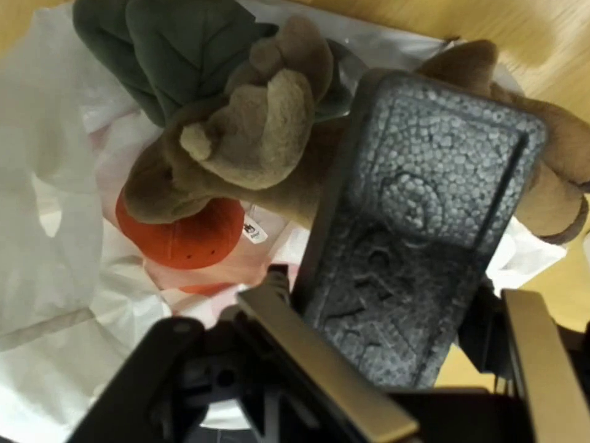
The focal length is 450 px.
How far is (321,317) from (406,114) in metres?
0.063

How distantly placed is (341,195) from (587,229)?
12.28 inches

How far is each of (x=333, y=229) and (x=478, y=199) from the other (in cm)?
4.1

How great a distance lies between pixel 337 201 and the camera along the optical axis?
0.126 m

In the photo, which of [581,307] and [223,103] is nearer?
[223,103]

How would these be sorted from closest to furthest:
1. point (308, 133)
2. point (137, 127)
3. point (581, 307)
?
point (308, 133) → point (137, 127) → point (581, 307)

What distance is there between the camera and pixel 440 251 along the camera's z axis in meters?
0.131

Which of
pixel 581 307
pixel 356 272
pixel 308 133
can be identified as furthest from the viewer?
pixel 581 307

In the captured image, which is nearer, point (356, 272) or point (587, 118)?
point (356, 272)

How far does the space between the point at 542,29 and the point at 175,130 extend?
0.187 meters

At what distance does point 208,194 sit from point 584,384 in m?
0.157

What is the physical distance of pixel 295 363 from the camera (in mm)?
94

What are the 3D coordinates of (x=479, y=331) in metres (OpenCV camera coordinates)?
(0.055, 0.033, 0.136)

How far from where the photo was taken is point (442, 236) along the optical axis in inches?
5.08

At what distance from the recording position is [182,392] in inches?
3.52

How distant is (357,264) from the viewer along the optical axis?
0.433 ft

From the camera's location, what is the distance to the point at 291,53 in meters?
0.196

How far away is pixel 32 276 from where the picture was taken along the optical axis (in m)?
0.152

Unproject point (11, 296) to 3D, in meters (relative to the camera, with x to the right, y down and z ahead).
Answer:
(-0.093, 0.025, 0.146)

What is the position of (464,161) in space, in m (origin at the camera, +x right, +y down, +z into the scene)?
(0.045, -0.016, 0.122)

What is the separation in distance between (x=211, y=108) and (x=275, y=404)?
13.4cm

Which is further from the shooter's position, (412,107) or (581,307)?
(581,307)

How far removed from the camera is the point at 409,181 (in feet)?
0.403
